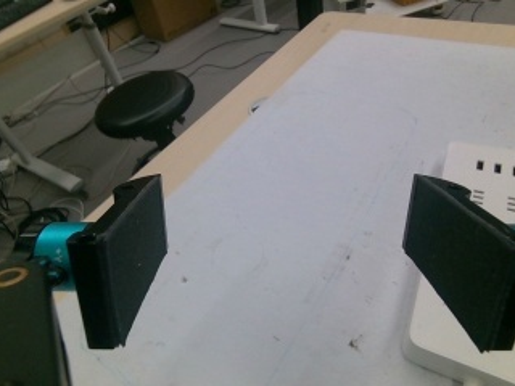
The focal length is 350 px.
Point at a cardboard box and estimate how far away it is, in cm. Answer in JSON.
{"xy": [168, 18], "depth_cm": 240.8}
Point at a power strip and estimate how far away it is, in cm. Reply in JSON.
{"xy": [509, 177], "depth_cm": 30.6}
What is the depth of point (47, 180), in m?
1.593
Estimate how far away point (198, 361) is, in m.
0.272
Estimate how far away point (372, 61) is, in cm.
53.2
